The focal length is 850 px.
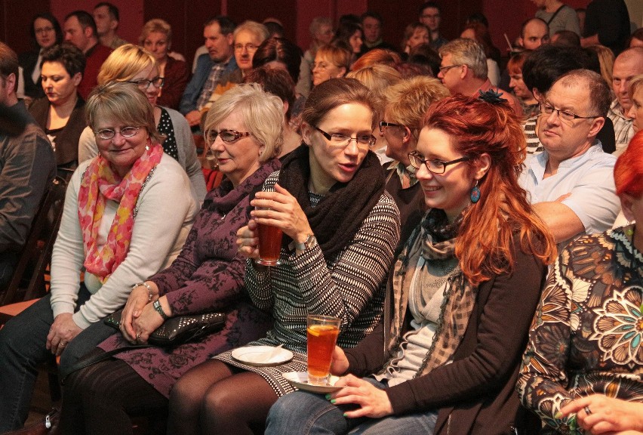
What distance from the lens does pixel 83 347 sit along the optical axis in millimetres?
3180

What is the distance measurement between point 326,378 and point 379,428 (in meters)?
0.20

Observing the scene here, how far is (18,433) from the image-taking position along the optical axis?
316cm

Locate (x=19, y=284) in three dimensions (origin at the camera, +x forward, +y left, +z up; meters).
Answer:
(4.34, 1.54, -0.34)

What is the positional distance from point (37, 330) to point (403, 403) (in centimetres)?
179

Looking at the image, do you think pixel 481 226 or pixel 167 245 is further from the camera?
pixel 167 245

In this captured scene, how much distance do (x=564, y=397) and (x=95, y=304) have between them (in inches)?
79.0

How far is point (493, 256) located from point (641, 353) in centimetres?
45

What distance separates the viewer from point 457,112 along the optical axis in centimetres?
240

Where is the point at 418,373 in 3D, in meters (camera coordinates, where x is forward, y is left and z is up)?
(2.42, -0.28, -0.44)

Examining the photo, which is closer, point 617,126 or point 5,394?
point 5,394

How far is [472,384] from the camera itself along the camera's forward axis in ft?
7.42

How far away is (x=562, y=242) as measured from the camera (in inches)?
116

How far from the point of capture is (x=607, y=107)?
320 cm

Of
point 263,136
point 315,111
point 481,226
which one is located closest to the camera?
point 481,226

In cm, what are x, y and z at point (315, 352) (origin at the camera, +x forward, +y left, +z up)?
(230, 2, -36)

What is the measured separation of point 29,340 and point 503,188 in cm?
207

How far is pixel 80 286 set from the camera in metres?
3.69

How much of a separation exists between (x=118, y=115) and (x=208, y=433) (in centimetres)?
147

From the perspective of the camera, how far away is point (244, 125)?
11.0 ft

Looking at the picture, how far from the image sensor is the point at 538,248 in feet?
7.52

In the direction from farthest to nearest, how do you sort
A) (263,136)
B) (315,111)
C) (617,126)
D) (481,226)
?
(617,126) → (263,136) → (315,111) → (481,226)
